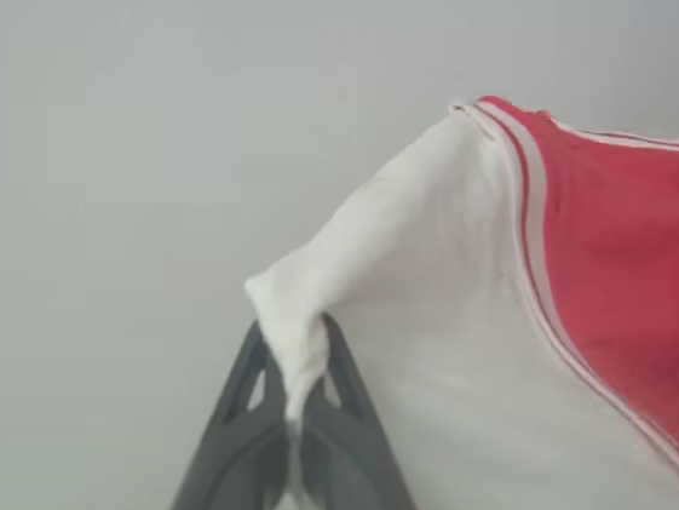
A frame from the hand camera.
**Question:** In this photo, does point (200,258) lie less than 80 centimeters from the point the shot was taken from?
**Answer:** Yes

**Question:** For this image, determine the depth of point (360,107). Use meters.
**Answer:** 0.480 meters

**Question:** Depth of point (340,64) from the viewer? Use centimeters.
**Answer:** 46.5 centimeters

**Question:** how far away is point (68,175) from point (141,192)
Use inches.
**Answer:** 2.0 inches

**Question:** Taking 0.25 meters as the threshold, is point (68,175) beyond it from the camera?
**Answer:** Yes

